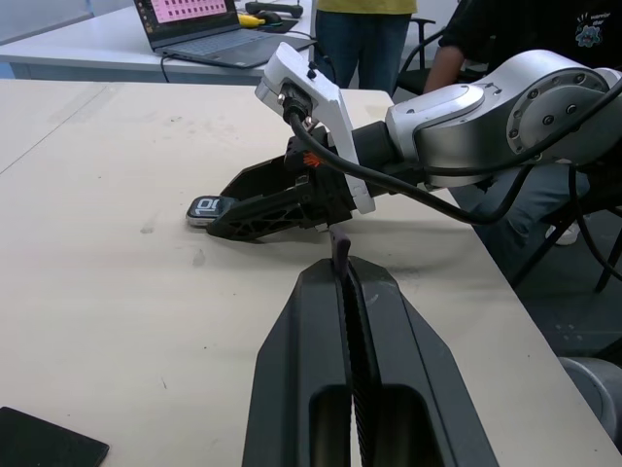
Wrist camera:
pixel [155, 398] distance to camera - 178 mm
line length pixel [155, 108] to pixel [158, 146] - 117 mm
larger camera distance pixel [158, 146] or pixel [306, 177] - pixel [158, 146]
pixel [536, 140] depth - 224 mm
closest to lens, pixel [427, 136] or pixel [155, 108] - pixel [427, 136]
